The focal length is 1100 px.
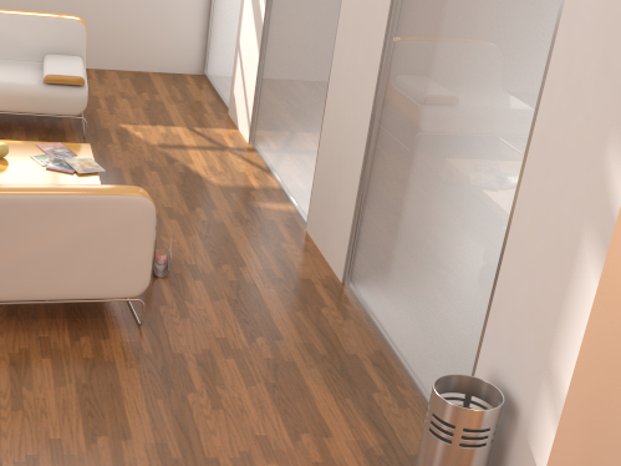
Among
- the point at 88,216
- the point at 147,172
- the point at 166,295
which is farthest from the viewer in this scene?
the point at 147,172

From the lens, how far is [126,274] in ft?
15.7

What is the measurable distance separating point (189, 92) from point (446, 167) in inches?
176

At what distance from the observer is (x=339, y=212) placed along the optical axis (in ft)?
19.1

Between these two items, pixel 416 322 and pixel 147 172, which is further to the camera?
pixel 147 172

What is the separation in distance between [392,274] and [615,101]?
73.5 inches

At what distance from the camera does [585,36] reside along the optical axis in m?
3.60

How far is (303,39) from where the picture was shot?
21.6 feet

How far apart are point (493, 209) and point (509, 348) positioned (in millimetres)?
533

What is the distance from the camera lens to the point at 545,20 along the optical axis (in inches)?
153

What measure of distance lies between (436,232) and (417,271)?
25 centimetres

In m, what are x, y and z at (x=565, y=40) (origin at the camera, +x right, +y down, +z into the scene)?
(0.82, -0.62, 3.71)

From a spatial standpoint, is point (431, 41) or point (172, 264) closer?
point (431, 41)

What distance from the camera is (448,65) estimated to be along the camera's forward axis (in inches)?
182

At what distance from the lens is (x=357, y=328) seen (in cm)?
528

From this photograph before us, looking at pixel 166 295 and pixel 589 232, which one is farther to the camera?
pixel 166 295

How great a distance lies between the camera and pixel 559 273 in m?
3.68

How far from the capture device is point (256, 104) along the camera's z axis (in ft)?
24.9

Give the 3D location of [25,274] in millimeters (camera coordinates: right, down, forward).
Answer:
(-1213, 175, 4610)

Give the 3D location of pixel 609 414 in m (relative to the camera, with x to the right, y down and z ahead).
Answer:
(0.97, 0.59, 3.69)

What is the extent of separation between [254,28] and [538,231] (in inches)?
166

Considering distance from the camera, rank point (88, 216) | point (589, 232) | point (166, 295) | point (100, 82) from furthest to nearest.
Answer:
1. point (100, 82)
2. point (166, 295)
3. point (88, 216)
4. point (589, 232)

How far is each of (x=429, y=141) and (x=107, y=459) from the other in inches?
75.3
